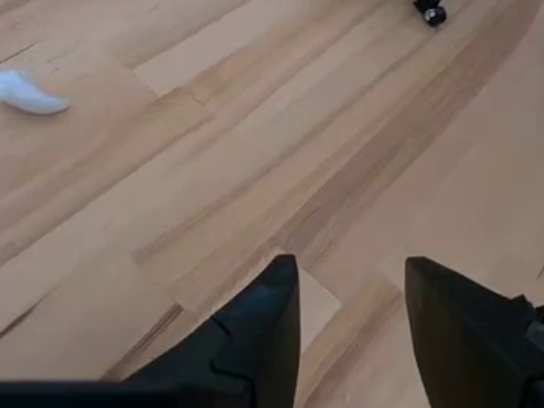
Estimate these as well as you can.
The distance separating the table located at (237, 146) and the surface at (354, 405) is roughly 5.3 inches.
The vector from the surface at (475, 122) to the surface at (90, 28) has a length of 9.1 inches.
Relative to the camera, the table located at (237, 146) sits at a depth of 10.2 inches.
